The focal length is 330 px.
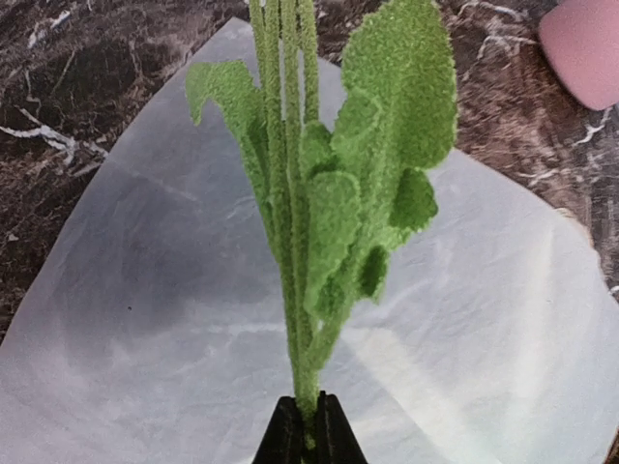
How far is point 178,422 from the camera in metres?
0.156

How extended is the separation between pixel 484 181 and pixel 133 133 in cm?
23.2

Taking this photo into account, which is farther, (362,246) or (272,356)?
(272,356)

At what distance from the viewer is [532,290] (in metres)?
0.202

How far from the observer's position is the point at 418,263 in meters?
0.191

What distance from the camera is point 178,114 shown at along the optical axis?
0.593 feet

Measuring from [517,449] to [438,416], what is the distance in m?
0.098

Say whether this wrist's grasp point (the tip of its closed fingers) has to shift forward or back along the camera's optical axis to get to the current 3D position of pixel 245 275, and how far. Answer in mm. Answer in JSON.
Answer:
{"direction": "forward", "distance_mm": 83}

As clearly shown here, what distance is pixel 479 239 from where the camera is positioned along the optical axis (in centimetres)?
20.1

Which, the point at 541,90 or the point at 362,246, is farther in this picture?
the point at 541,90

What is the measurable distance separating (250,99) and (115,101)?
14.7cm

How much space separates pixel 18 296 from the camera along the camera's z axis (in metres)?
0.149

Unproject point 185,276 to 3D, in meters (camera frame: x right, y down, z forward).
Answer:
(-0.062, 0.023, 0.169)

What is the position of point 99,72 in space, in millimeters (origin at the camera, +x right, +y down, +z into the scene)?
(-135, -107, 176)

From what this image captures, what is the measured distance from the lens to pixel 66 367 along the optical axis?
5.84 inches

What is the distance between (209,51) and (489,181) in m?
0.213

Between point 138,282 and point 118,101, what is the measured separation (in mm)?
113

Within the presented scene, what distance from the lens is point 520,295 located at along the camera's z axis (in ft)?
0.656

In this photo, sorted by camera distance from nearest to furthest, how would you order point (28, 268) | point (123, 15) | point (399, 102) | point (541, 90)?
point (399, 102) → point (28, 268) → point (123, 15) → point (541, 90)

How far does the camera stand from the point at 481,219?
0.203 metres

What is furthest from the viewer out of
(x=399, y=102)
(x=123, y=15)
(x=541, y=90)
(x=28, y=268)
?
(x=541, y=90)

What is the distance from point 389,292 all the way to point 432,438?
0.105m

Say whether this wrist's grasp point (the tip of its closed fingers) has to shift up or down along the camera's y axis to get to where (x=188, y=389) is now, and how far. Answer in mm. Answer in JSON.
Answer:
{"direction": "down", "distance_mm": 31}

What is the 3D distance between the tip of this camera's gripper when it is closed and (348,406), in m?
0.095

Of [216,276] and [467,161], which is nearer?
[216,276]

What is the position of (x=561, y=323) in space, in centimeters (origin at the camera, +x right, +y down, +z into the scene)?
(21.1, 7.3, 20.5)

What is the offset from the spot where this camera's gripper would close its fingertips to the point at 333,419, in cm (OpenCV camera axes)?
(0.6, -0.6, -1.7)
